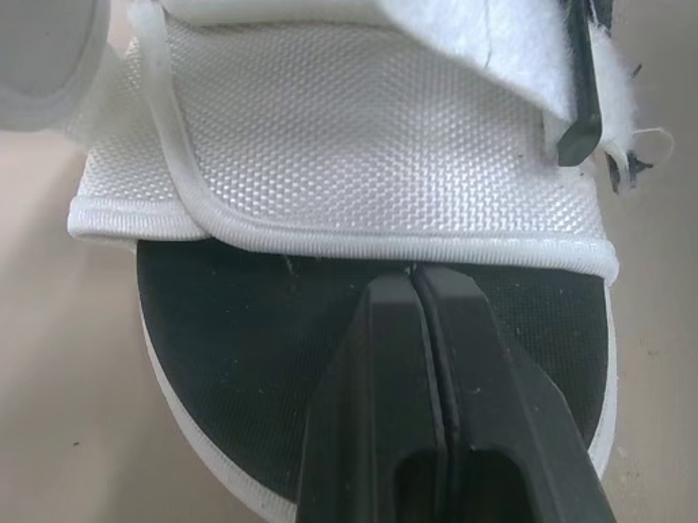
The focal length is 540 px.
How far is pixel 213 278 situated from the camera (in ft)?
0.34

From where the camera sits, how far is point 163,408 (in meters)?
0.10

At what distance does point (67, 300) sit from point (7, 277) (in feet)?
0.07

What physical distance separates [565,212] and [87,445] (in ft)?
0.33

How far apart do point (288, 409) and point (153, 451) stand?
2.6 cm

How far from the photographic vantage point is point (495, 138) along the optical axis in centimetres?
9.8

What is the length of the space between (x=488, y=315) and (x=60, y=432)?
0.09 meters

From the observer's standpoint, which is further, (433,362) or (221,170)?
(221,170)

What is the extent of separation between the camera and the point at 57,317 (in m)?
0.12

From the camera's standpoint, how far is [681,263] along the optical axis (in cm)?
10.1

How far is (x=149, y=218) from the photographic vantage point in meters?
0.11

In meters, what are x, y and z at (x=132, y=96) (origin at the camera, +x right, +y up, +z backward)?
(-0.045, 0.035, -0.113)

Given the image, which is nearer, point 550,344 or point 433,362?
point 433,362

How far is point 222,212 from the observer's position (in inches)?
3.93

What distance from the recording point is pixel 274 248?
96mm

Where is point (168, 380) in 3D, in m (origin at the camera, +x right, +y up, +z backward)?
(-0.032, -0.021, -0.096)

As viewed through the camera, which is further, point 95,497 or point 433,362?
point 95,497

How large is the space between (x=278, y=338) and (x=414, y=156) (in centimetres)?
4.0

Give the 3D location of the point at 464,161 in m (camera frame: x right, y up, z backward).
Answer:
(0.021, 0.018, -0.096)

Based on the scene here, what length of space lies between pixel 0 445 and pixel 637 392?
0.12 meters

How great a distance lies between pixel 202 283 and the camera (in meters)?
0.10
